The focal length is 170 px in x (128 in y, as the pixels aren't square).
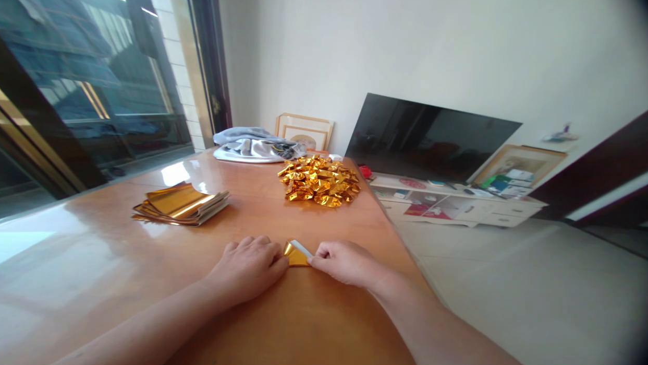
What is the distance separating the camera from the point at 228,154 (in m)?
0.803

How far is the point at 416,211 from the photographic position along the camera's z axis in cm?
175.4

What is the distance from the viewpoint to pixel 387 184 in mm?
1460

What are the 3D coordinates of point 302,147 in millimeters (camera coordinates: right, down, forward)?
(-138, -295, 1099)

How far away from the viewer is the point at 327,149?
5.168ft

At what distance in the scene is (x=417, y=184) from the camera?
157.6 cm

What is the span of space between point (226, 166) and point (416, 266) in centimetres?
163.9

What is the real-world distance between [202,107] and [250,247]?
1.330 meters

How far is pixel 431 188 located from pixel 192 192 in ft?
5.643

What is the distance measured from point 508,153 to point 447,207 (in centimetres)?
92.4

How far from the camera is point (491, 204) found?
167.5 cm

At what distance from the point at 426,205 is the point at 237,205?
2.038 metres

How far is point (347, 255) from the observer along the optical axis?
252mm

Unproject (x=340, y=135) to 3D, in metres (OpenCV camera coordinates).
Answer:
(0.143, -0.525, 1.460)

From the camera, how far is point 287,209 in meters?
0.492

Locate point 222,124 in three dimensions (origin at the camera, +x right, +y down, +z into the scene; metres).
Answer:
(-0.753, -0.563, 1.261)

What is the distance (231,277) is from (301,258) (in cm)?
13.7

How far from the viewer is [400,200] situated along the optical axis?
1.558 metres
